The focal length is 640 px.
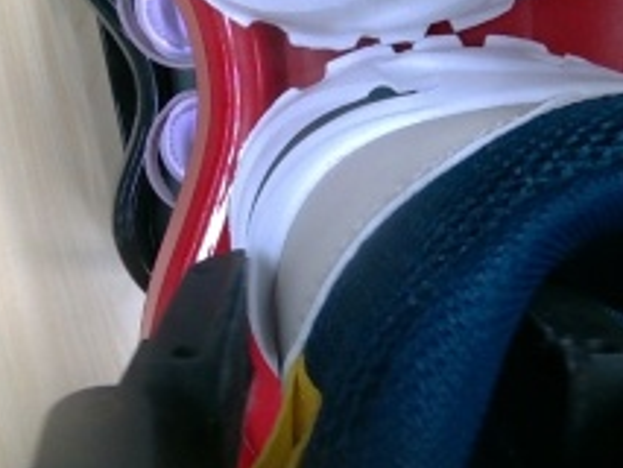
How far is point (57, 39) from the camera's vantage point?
16.17 inches

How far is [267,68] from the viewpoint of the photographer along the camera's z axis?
0.14m

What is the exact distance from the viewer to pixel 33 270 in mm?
434

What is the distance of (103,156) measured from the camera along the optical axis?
0.43 m

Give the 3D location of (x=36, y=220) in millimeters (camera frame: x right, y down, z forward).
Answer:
(-185, -9, 428)

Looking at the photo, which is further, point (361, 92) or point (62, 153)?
point (62, 153)

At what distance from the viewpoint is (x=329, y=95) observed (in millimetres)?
133

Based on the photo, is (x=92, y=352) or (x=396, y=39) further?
(x=92, y=352)

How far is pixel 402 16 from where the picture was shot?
0.13 meters

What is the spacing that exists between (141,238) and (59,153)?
123 mm

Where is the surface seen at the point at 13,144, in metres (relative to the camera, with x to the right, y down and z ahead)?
(-0.194, -0.058, 0.415)

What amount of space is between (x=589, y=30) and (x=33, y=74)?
0.37 meters

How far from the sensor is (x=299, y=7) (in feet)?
0.42

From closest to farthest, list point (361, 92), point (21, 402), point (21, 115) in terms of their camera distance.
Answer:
point (361, 92), point (21, 115), point (21, 402)

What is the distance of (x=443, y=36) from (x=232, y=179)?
0.05 metres

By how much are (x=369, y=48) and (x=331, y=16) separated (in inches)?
0.41

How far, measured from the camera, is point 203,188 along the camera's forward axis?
0.473 ft
